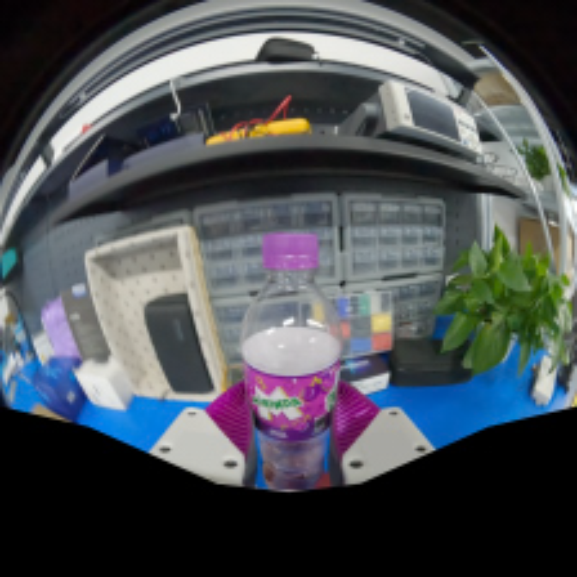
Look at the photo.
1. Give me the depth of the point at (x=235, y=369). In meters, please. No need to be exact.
I'd say 0.46 m.
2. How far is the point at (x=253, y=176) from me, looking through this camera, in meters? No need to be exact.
0.51 m, roughly.
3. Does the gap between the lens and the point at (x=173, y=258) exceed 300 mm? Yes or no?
yes
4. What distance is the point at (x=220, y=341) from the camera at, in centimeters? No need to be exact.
Around 47 cm.
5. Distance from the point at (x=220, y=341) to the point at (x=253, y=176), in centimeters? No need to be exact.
~40 cm
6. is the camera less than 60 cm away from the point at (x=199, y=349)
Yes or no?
yes
